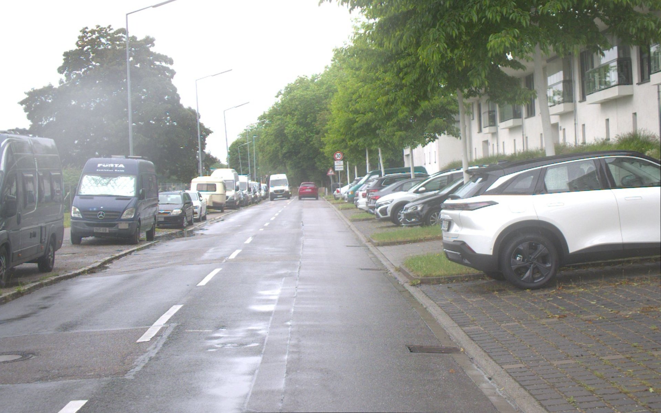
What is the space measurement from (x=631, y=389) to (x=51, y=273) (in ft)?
55.2

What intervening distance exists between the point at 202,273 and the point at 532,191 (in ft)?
22.9

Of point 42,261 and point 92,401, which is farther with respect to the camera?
point 42,261

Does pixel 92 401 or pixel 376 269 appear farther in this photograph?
pixel 376 269

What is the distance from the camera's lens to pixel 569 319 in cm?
1202

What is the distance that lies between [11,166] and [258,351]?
11.2 m

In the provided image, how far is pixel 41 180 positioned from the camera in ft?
72.4

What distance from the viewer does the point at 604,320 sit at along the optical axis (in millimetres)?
11833

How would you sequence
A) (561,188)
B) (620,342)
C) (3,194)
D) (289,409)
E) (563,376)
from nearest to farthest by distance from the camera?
1. (289,409)
2. (563,376)
3. (620,342)
4. (561,188)
5. (3,194)

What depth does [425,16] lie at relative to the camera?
18.9 meters

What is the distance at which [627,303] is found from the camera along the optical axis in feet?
42.3

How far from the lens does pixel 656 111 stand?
139 feet

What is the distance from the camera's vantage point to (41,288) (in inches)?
772

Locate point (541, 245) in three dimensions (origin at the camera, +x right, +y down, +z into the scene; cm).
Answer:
(270, 54, 1498)

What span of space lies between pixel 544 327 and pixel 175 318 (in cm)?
417

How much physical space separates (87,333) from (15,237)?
8062mm

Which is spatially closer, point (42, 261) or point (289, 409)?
point (289, 409)

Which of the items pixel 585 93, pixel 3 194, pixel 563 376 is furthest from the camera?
pixel 585 93

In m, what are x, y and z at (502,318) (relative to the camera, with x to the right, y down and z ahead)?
(1.86, 1.23, 12.61)

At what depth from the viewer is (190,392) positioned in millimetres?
8592

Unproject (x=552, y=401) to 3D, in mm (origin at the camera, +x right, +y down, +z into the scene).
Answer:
(1523, 1350, 8033)

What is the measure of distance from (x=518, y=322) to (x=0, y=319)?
22.2ft

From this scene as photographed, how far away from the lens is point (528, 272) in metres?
14.9
